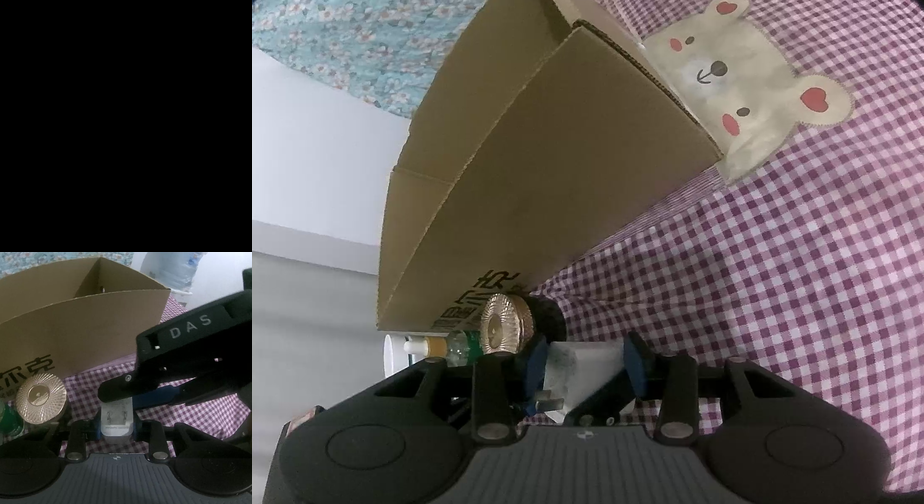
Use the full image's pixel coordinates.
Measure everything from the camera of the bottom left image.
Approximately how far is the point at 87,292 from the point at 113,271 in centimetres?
10.0

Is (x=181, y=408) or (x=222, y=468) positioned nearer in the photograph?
(x=222, y=468)

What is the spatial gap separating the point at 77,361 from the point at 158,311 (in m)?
0.121

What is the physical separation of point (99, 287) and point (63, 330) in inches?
9.00

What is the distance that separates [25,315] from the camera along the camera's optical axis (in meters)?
0.087

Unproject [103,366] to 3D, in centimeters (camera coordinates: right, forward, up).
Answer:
(-3.2, 21.0, 1.7)

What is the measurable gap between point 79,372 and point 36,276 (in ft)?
0.723

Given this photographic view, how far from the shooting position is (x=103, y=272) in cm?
24.5

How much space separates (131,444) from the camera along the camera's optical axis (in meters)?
0.151

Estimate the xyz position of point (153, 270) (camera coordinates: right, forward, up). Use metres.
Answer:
(0.229, 0.884, 0.825)

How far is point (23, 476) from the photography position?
0.120ft

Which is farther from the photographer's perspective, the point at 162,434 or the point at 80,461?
the point at 162,434

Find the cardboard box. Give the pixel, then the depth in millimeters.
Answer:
(70, 333), 131 millimeters

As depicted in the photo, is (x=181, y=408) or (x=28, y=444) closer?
(x=28, y=444)

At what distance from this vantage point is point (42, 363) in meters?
0.138

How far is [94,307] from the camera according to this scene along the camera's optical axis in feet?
0.398

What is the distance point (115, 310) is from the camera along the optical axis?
0.452ft

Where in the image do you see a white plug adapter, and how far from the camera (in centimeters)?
(116,423), 11.7 centimeters

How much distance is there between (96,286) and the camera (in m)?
0.290
